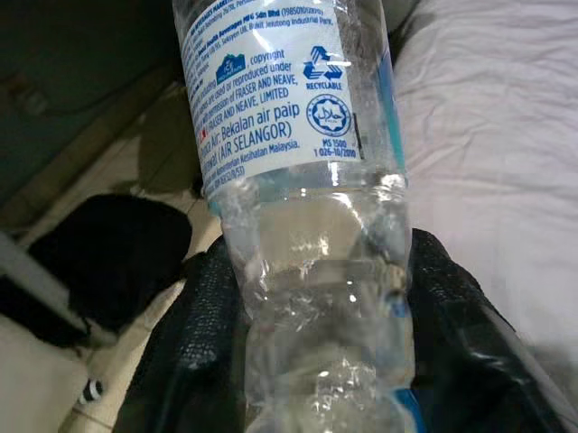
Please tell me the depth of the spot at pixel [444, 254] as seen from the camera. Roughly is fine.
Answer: Roughly 77 millimeters.
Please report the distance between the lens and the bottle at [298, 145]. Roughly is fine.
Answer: Roughly 69 millimeters.
